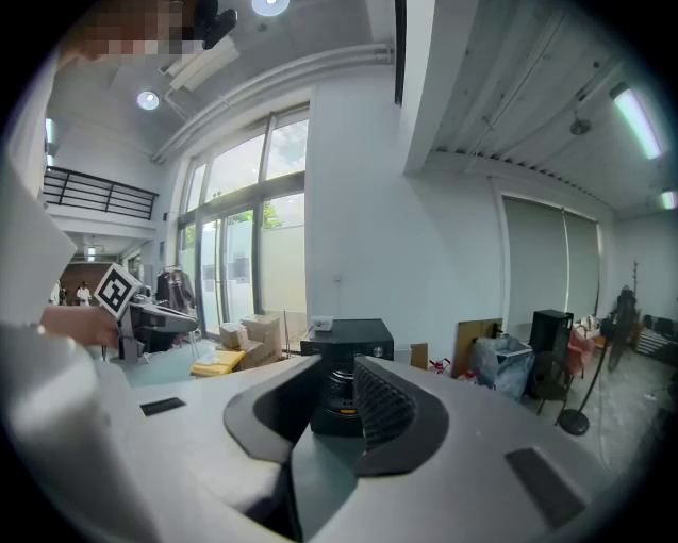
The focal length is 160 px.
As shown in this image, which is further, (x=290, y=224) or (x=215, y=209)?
(x=215, y=209)

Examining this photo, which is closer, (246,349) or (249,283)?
(246,349)

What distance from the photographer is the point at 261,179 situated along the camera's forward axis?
236.1 cm

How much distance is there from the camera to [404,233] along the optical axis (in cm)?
165.7

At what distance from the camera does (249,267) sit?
2.437 meters

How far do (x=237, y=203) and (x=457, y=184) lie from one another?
10.939 ft

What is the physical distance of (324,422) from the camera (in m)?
0.957

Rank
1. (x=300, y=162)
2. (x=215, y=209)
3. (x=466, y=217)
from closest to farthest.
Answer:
(x=466, y=217)
(x=300, y=162)
(x=215, y=209)

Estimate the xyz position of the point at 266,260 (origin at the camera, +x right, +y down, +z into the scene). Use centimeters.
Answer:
(-112.8, -17.7, 237.8)

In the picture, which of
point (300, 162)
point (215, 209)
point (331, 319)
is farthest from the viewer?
point (215, 209)

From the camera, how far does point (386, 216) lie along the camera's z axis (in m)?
1.694

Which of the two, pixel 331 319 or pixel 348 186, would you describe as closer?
pixel 331 319

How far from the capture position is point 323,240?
1.832 metres

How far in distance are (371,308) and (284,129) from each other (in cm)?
342.0

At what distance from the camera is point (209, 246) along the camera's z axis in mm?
2651

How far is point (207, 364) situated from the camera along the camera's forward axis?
994mm

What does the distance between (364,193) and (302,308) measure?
1.705 m

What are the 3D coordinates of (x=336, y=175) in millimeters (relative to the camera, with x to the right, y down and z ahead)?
(-25, -1186, 1809)

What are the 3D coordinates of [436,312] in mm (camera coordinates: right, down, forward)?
(1077, 447, 1579)

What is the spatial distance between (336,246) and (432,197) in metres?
1.245

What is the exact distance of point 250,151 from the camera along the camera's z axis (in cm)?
249.9

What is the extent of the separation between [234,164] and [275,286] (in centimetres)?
268.5

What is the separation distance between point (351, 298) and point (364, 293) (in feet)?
0.505
